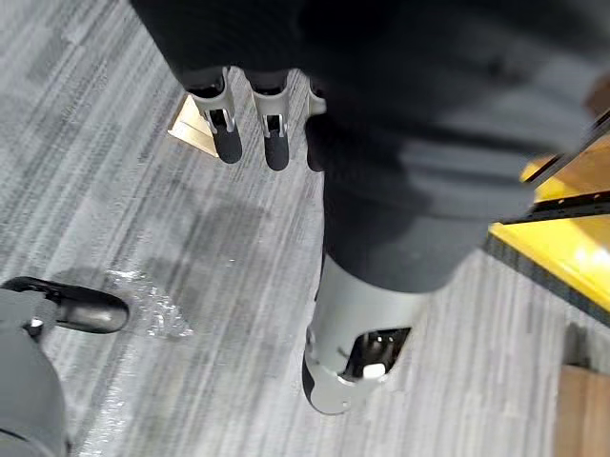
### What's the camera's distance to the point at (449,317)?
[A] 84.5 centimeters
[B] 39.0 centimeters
A

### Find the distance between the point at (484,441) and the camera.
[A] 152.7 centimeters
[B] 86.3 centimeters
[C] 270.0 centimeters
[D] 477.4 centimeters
B

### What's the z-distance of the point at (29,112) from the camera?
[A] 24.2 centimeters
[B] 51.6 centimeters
B

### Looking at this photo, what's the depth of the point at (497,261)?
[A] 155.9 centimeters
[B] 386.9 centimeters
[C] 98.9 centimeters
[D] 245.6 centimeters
C

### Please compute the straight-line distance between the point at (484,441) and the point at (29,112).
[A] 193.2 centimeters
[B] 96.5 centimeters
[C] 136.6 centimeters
C

